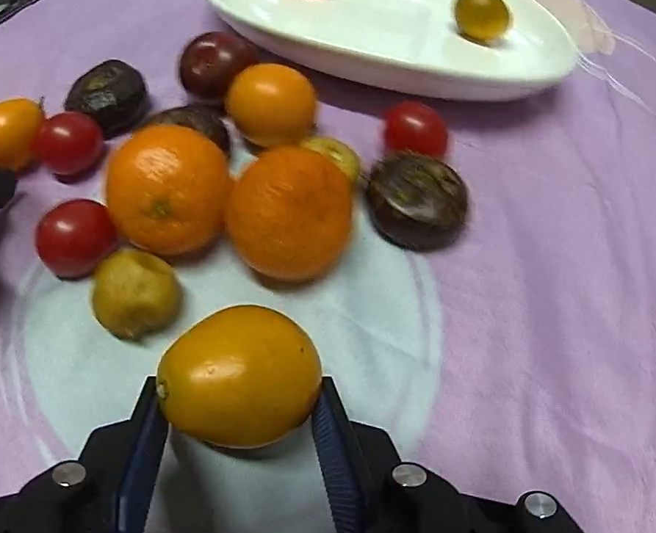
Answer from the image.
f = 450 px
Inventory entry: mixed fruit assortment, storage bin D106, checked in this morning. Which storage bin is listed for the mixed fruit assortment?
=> Bin D106
What distance separates the greenish-yellow round fruit at 480,13 from the camera?
=> 258 mm
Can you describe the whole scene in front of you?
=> A mix of small round and oval fruits in orange, yellow, red and dark brown is spread over a purple cloth with a pale patch. My gripper's two dark fingers are on either side of a yellow-orange oval fruit. A white dish with one small yellowish fruit in it sits at the top.
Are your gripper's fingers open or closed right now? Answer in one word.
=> Open
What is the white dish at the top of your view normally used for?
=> Serving or holding food
